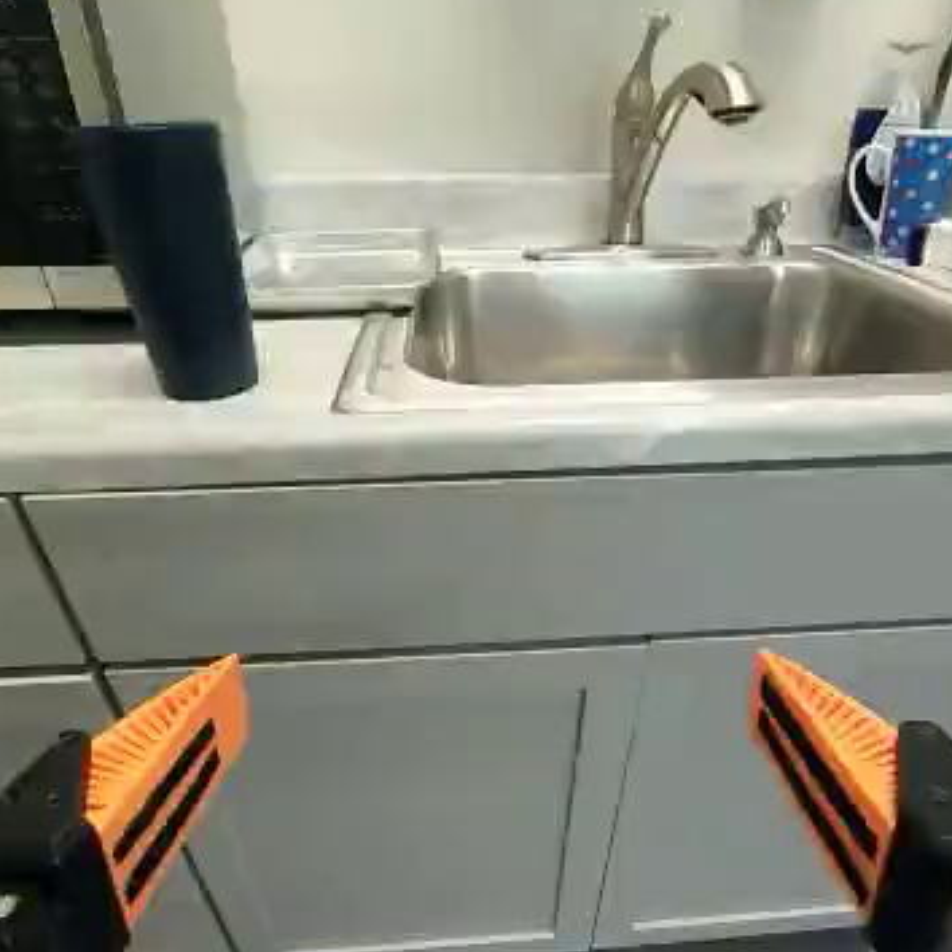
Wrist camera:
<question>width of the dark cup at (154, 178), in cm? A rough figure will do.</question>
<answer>~7 centimeters</answer>
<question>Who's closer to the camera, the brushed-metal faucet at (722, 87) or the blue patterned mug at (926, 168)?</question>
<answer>the brushed-metal faucet</answer>
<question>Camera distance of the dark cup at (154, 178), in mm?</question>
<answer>~377 millimeters</answer>
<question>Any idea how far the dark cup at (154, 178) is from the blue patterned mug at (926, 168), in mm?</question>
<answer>~851 millimeters</answer>
